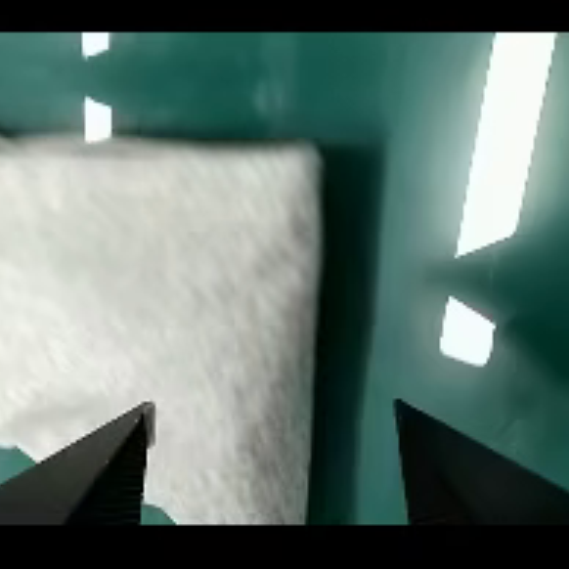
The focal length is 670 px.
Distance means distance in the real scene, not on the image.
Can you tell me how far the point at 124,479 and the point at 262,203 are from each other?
81 millimetres

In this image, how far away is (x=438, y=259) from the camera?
176 mm

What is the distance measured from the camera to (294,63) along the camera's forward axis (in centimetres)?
18.4

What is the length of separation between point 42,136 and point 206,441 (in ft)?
0.44

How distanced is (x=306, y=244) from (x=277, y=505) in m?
0.09

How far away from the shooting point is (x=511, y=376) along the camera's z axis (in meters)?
0.17

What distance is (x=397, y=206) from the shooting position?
0.587ft

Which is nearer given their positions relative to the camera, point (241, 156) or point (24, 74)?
point (241, 156)

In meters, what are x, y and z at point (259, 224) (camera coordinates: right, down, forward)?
(-0.007, -0.016, 0.184)

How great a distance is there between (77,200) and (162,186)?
0.04 metres

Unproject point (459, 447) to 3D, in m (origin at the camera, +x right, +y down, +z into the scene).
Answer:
(0.036, 0.034, 0.142)

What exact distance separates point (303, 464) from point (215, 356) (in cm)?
4.6

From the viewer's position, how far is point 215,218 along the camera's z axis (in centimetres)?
19.2

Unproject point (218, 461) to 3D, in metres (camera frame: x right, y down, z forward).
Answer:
(-0.022, 0.058, 0.217)

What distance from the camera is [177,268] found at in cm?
20.5

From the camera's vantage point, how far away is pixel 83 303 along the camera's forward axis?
0.23 metres

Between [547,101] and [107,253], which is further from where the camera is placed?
[107,253]

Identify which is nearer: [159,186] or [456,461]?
[456,461]

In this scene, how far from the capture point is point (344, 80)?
0.581 ft

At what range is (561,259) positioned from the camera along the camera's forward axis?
158 mm

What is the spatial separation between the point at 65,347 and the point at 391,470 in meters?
0.12
